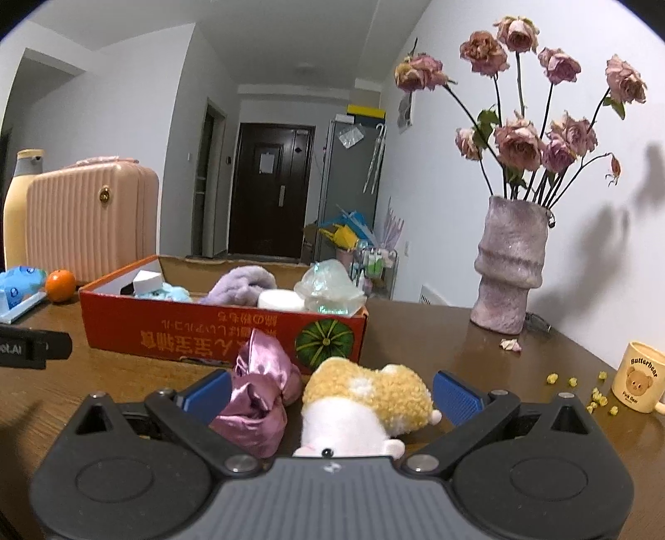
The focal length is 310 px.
### which is deeper the spot at [351, 138] or the spot at [339, 368]
the spot at [351, 138]

### which is deeper the spot at [173, 212] or the spot at [175, 66]
the spot at [173, 212]

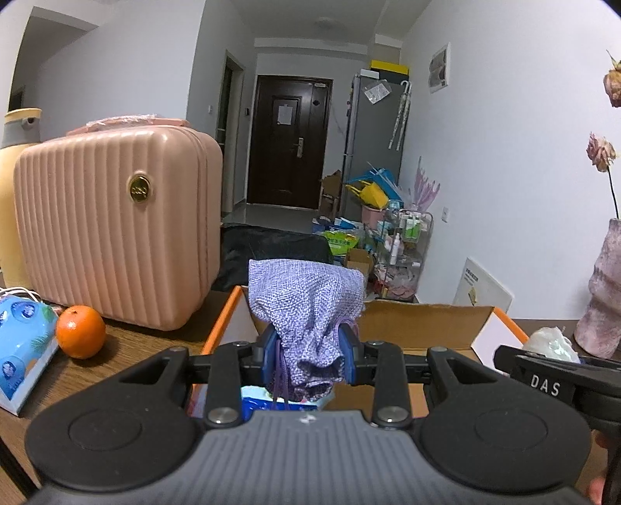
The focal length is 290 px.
### which is deeper the spot at [308, 17] or the spot at [443, 61]
the spot at [308, 17]

### which is deeper the spot at [425, 134] or the spot at [210, 298]
the spot at [425, 134]

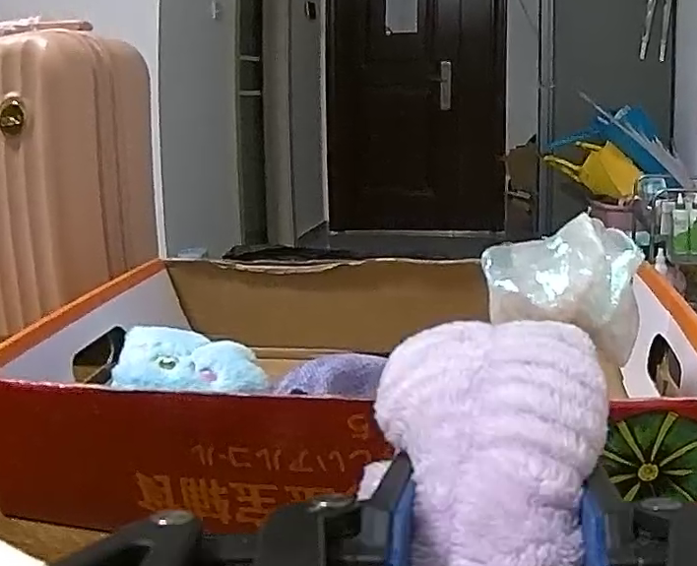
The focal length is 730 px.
### which is deeper the spot at [557, 43] or the spot at [145, 496]
the spot at [557, 43]

### which is deeper the spot at [500, 87] or the spot at [677, 98]
the spot at [500, 87]

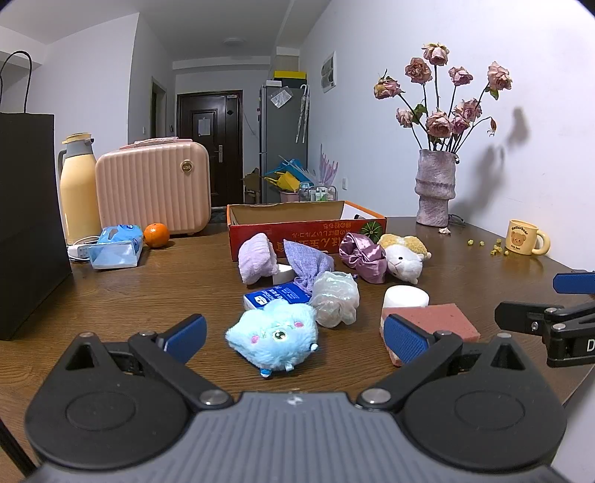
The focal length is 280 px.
### which is deeper the spot at [290, 386] or the spot at [182, 48]
the spot at [182, 48]

### which is deeper the spot at [251, 100] or the spot at [458, 364]
the spot at [251, 100]

